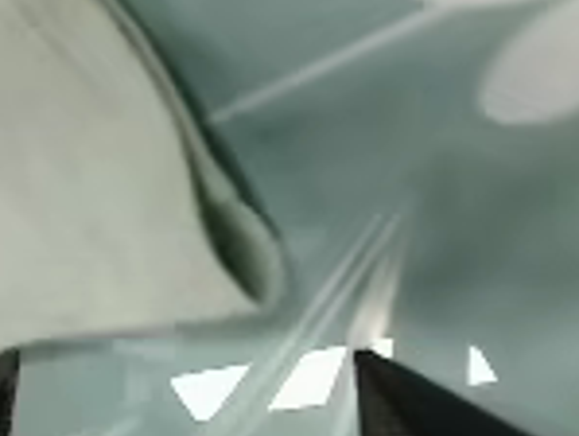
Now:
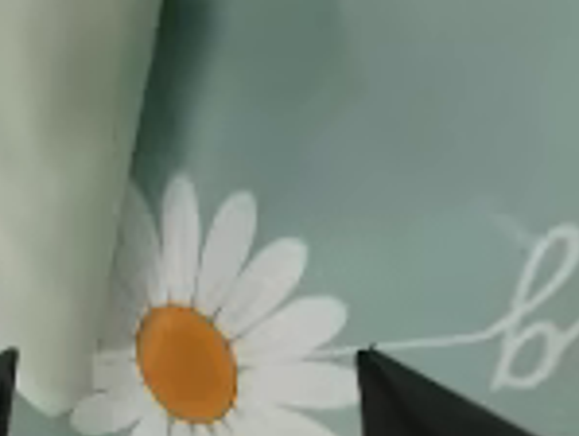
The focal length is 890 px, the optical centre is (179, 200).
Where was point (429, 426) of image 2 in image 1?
on the gripper
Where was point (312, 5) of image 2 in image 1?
out of view
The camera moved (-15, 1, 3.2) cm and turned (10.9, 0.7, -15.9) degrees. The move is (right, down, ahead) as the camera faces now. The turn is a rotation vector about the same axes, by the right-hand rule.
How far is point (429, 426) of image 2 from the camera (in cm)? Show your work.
Match in image 1: it moves with the camera, so can't triangulate
Depth by eye ≈ 15.4 cm
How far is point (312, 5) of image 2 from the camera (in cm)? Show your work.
Match in image 1: out of view, so can't triangulate
Depth by eye ≈ 23.5 cm
